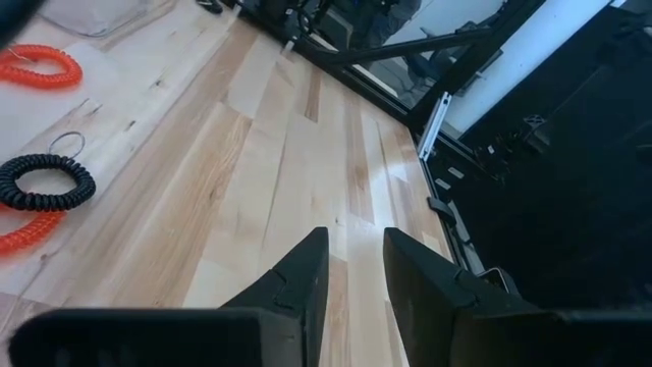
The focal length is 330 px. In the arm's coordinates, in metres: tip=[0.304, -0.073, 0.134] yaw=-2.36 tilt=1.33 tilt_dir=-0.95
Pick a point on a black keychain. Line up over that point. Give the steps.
Black keychain: pixel (46, 184)
Going straight down, the gripper lands: below the image
Error right in the image ≈ -0.139 m
Error up in the image ≈ 0.091 m
Image right, in the arm's axes = (cos(yaw), sin(yaw)) = (cos(-2.36), sin(-2.36)) = (-0.710, -0.704)
Image up, in the arm's axes = (-sin(yaw), cos(yaw)) = (0.704, -0.710)
Move = error right × image right + error up × image up = -0.139 × (-0.710, -0.704) + 0.091 × (0.704, -0.710) = (0.163, 0.033) m
Goal = tip + move = (0.304, -0.073) + (0.163, 0.033) = (0.467, -0.040) m
Length of the move = √(0.163² + 0.033²) = 0.166 m
Lined up to begin with (within 0.02 m)? 0.166 ≥ 0.02, so no
